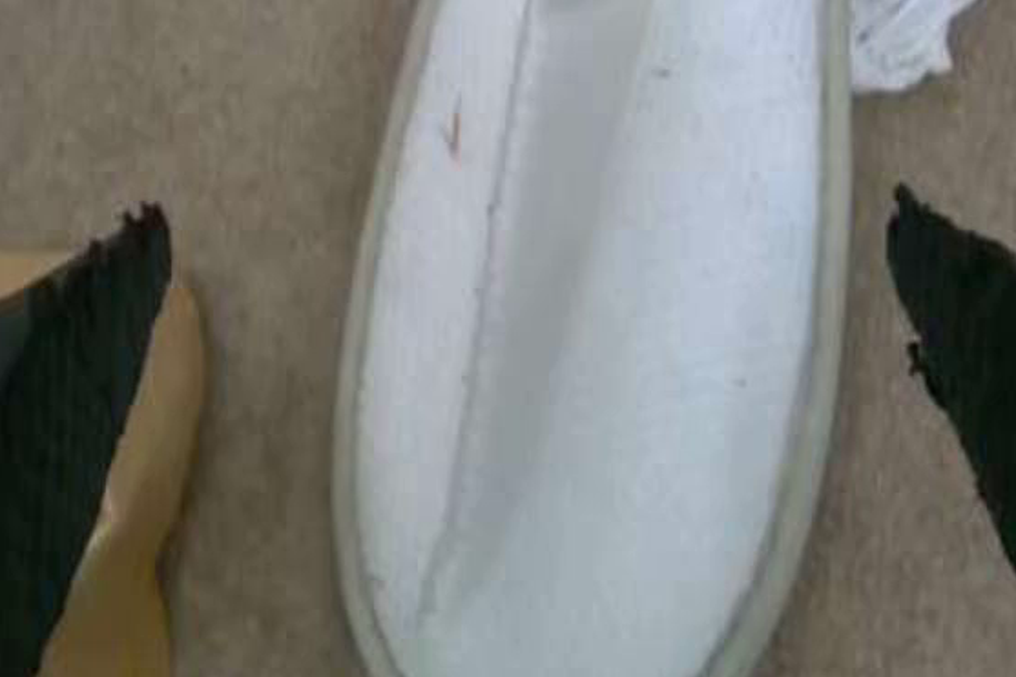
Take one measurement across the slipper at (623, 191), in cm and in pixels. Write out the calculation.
Physical size ≈ 10.6 cm
Opposite edges: (379, 166), (847, 215)
Apparent size = √((847 - 379)² + (215 - 166)²) = 471 px
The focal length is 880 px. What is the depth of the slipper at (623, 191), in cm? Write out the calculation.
Depth = focal length × physical size / apparent size = 880 × 10.6 / 471 = 19.8 cm
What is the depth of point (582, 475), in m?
0.18
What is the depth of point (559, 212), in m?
0.18
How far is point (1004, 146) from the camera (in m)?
0.21
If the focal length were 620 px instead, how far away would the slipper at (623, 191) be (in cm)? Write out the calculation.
Depth = focal length × physical size / apparent size = 620 × 10.6 / 471 = 14.0 cm
